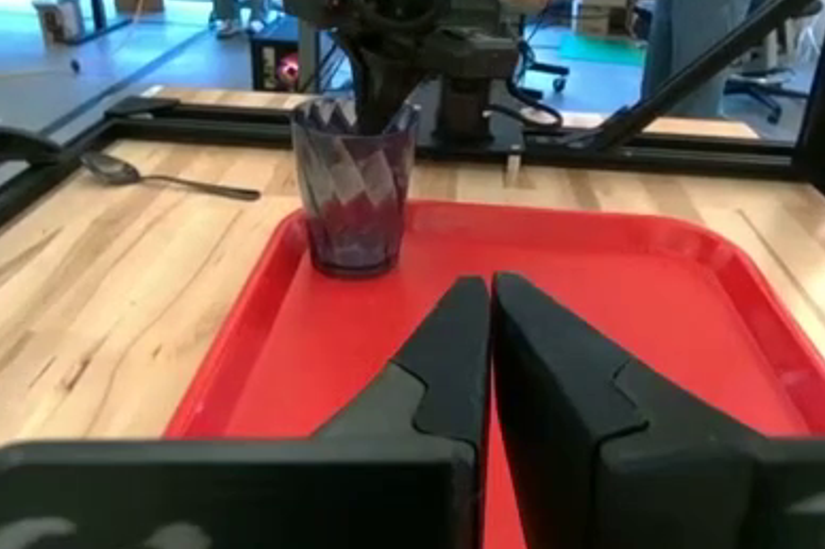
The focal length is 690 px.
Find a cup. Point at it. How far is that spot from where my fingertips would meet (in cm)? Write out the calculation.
Where the fingertips would meet: pixel (487, 304), depth: about 11.0 cm
Cup: pixel (354, 164), depth: about 45.9 cm
Ahead = object depth - fingertip depth = 45.9 - 11.0 = 34.9 cm
Right of the fingertips: about -5.6 cm
Down from the fingertips: about -3.2 cm
Distance = sqrt(ahead^2 + right^2 + down^2) = sqrt(34.9^2 + (-5.6)^2 + (-3.2)^2) = 35.5 cm
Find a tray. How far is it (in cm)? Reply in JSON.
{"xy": [645, 273], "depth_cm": 52.4}
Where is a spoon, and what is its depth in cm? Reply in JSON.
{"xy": [115, 173], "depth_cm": 62.5}
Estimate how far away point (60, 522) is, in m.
0.036
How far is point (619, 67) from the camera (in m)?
3.631
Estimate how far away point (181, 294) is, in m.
0.472
